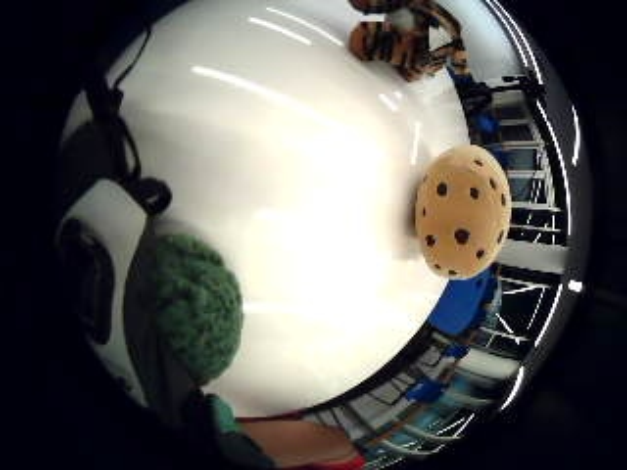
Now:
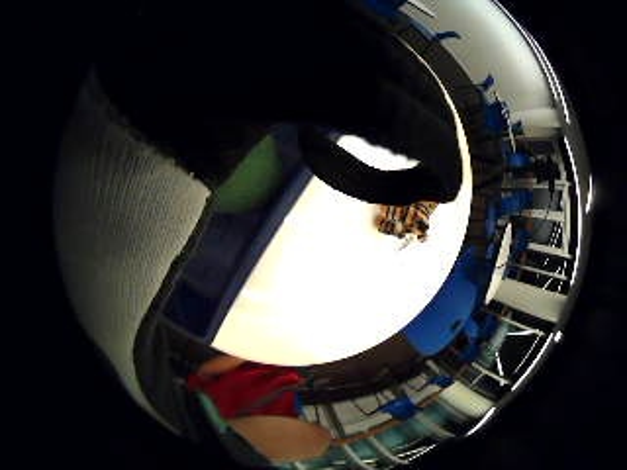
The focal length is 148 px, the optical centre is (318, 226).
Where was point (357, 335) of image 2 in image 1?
[378, 341]
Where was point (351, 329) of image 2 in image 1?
[365, 335]
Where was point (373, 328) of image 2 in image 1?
[404, 316]
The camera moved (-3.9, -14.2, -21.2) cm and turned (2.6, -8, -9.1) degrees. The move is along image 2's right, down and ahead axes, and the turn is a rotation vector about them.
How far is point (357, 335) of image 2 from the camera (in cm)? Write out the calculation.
Match in image 1: (378, 341)
Lens distortion: too large to triangulate
Estimated depth ≈ 34.0 cm
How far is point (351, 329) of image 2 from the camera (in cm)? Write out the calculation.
Match in image 1: (365, 335)
Lens distortion: too large to triangulate
Estimated depth ≈ 32.7 cm
